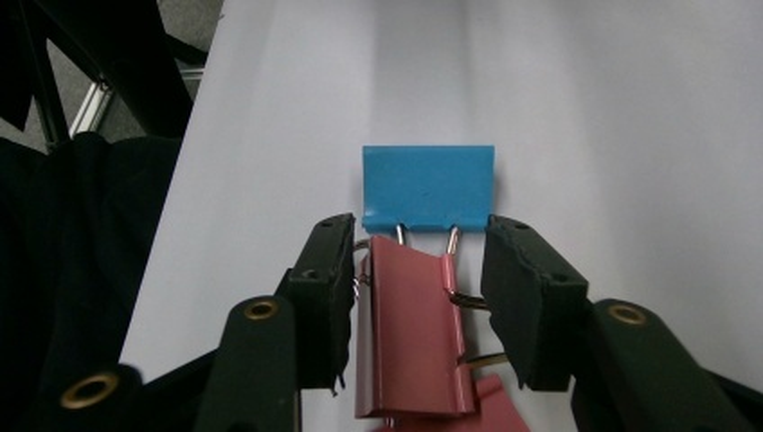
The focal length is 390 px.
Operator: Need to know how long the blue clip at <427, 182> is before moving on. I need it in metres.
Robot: 0.040 m.
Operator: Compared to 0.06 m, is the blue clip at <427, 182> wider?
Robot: No.
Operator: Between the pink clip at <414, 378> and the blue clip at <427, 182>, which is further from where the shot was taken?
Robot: The blue clip.
